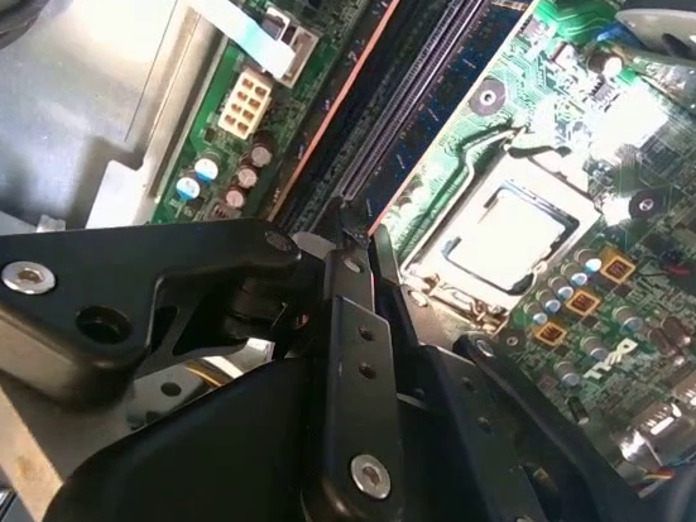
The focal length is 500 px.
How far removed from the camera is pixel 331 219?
0.512 feet

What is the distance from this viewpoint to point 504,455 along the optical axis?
78 millimetres

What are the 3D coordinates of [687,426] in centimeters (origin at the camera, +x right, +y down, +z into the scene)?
(15.8, 7.7, 23.4)

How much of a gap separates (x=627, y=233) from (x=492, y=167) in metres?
0.06

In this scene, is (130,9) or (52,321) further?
(130,9)

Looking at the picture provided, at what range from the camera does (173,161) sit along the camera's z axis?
7.13 inches

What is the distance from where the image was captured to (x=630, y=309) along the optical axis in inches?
8.25

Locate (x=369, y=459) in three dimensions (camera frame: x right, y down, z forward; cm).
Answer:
(0.3, 2.6, 6.6)

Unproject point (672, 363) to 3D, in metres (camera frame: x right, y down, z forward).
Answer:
(0.146, 0.046, 0.227)

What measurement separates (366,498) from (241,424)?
21 millimetres

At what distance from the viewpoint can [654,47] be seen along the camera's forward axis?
13.4 cm

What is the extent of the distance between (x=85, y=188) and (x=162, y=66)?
6.0 centimetres

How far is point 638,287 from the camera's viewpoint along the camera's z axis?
205 millimetres

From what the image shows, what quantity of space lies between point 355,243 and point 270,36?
6.1 cm

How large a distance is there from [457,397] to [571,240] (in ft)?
0.41

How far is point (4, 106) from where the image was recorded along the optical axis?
17.8cm

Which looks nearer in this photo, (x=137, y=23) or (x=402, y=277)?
(x=137, y=23)

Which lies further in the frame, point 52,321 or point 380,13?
point 380,13

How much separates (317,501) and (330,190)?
12.6 centimetres

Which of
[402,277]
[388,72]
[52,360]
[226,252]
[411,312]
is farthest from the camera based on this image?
[402,277]

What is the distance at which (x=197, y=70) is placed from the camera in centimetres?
16.9

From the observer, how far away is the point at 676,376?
23.0 cm

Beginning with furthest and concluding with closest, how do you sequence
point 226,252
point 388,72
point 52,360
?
point 388,72
point 226,252
point 52,360
